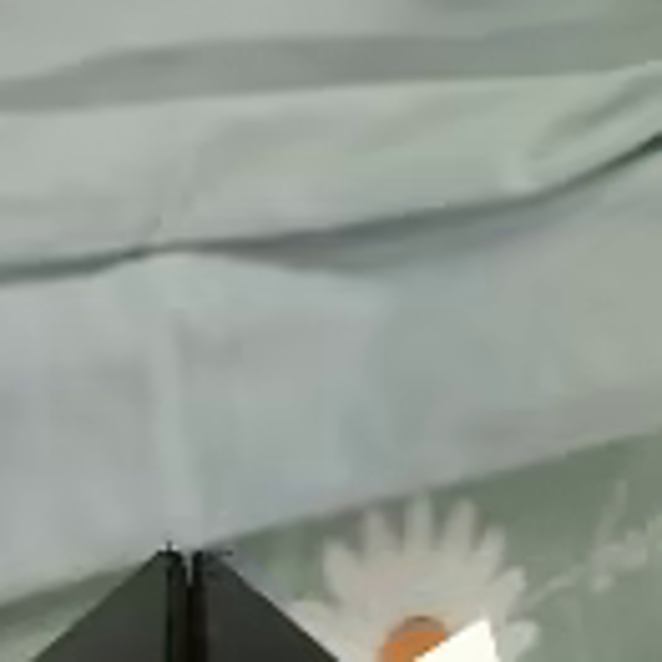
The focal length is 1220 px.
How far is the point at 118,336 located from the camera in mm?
334

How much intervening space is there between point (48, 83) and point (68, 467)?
0.103 metres

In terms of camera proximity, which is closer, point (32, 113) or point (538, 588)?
point (32, 113)

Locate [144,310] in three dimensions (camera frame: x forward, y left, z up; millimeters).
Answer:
(340, 52, 6)

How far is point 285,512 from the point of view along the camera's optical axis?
0.371 metres

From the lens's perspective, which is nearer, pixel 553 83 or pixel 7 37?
pixel 7 37

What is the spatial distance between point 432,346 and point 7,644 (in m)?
0.178

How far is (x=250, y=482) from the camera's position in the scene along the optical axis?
1.189 ft

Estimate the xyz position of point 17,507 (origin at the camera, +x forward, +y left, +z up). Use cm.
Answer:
(31.1, 8.2, -4.6)

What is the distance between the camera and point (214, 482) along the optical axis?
0.353 m

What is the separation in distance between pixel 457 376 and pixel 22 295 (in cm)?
16.7

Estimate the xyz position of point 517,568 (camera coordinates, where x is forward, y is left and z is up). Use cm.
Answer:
(44.0, -6.7, -8.5)

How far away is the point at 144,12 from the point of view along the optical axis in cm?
34.3

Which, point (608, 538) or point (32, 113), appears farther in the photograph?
point (608, 538)

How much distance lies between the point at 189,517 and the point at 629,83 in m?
0.260

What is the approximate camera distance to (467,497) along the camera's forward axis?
424 millimetres

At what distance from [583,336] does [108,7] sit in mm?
225

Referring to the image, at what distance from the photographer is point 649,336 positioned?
0.497 meters

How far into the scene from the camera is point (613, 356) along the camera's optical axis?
1.579 ft

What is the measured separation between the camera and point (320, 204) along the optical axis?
15.14 inches

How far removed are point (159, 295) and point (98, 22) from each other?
3.01 inches
